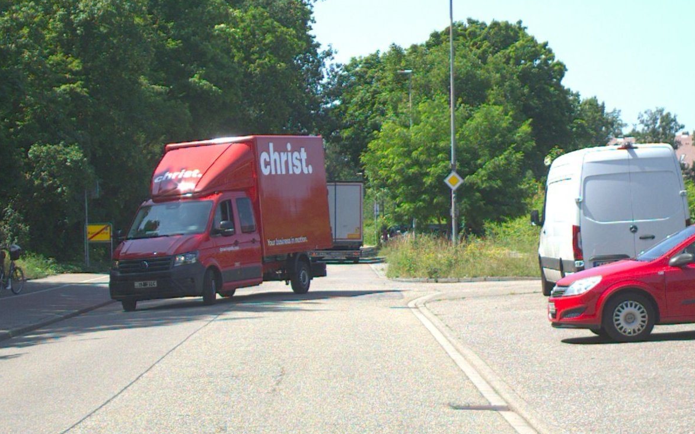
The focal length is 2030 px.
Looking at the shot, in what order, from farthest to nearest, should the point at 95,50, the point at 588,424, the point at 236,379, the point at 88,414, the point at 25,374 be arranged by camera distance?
1. the point at 95,50
2. the point at 25,374
3. the point at 236,379
4. the point at 88,414
5. the point at 588,424

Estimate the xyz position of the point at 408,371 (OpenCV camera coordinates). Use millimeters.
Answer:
(633, 1605, 21194)

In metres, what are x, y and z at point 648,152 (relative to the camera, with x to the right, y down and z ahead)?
(4.83, -1.03, 32.63)

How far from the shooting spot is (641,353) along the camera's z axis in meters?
22.5

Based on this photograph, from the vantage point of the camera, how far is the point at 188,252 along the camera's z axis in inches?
1557

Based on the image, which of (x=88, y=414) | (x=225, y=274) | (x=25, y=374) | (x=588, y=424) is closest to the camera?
(x=588, y=424)

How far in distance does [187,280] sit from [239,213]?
2521 millimetres

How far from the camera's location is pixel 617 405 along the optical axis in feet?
56.5

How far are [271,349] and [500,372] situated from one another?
4.03 meters

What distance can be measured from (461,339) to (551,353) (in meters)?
3.85

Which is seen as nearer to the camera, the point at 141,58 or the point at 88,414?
the point at 88,414

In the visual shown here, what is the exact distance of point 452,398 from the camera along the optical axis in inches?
720

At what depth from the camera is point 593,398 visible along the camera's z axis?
1788cm

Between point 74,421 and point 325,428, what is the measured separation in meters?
2.15

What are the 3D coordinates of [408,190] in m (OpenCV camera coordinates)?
(2.35, -1.02, 78.04)

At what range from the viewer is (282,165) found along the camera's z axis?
4245 centimetres

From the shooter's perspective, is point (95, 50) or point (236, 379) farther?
point (95, 50)

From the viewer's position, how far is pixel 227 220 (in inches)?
1580

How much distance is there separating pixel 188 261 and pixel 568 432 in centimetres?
2496

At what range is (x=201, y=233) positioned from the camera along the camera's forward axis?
131 feet

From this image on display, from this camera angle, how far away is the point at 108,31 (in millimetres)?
77076

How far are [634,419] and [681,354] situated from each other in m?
6.47

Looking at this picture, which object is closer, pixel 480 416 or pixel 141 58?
pixel 480 416
